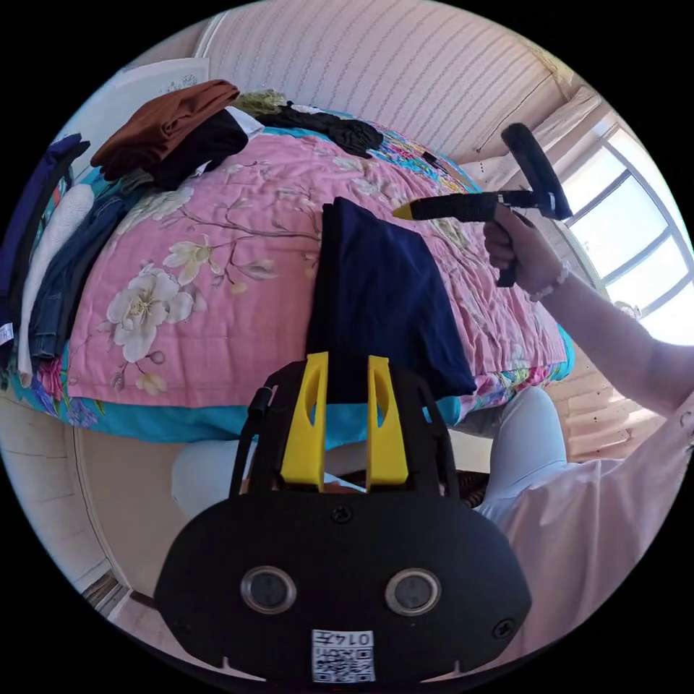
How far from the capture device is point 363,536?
0.130 feet

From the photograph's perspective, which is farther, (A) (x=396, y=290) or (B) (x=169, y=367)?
(A) (x=396, y=290)

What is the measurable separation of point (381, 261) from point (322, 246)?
3.38 inches

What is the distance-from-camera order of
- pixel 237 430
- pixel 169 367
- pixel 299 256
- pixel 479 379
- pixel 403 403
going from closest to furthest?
pixel 403 403
pixel 169 367
pixel 237 430
pixel 299 256
pixel 479 379

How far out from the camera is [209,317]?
18.4 centimetres

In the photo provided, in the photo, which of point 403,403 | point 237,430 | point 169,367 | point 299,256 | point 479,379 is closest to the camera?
point 403,403

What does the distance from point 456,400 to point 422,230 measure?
39.8 cm

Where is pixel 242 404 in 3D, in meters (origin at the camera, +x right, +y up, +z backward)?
(-0.111, -0.053, -0.193)

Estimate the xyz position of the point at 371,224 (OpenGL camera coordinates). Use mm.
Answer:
(36, 202, -279)

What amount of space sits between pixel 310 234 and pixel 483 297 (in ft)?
1.29

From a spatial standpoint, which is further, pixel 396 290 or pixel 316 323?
pixel 396 290

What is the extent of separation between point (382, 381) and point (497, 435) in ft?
1.59

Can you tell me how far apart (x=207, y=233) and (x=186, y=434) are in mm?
259

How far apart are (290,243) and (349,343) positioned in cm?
16.2

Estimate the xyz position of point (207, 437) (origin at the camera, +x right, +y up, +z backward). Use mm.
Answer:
(-172, -102, -201)

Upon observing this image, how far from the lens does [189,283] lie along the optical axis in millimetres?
181

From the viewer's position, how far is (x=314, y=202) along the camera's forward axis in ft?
0.96

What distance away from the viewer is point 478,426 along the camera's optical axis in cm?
52.8

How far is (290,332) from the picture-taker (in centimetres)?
21.7

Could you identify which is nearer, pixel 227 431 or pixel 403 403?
pixel 403 403

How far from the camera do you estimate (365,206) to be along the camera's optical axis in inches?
14.12

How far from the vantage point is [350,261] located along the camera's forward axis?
0.25 m

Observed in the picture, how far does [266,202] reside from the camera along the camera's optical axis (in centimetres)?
26.2
